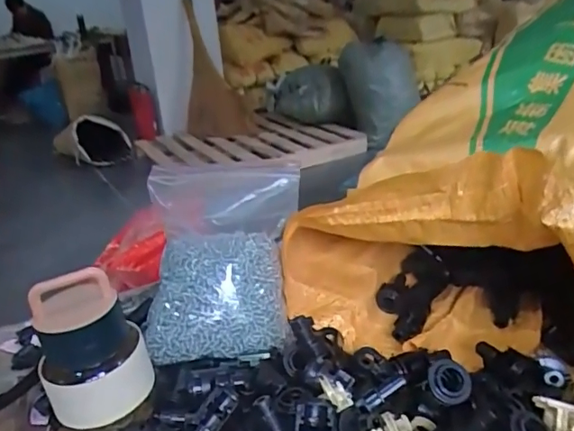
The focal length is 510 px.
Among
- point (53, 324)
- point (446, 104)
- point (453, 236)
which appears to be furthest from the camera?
point (446, 104)

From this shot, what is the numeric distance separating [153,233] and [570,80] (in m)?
0.635

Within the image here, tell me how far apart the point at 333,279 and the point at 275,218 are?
0.290ft

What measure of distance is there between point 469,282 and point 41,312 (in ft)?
1.348

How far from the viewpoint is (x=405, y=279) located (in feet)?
1.826

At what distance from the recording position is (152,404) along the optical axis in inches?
16.08

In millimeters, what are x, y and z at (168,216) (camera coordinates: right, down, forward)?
(-114, 1, 492)

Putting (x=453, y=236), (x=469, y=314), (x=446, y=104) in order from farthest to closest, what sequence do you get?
(x=446, y=104), (x=469, y=314), (x=453, y=236)

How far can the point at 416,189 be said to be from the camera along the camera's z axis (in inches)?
16.87

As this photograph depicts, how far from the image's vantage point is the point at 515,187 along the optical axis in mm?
391

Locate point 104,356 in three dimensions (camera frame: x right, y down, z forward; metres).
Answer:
(-0.135, 0.104, 0.374)

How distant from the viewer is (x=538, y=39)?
1.997 ft

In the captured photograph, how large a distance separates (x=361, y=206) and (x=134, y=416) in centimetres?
25.6

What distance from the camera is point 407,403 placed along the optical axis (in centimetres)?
35.0

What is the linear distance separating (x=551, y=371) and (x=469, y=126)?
11.86 inches

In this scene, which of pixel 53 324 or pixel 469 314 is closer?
pixel 53 324

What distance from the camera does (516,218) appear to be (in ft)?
1.348

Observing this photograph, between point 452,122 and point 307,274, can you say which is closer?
point 307,274

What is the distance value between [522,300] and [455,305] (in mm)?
65

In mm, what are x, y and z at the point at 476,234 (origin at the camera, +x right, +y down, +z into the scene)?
(161, 16, 440)

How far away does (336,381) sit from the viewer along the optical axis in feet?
1.194

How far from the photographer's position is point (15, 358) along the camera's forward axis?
46.5cm

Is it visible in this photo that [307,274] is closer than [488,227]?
No
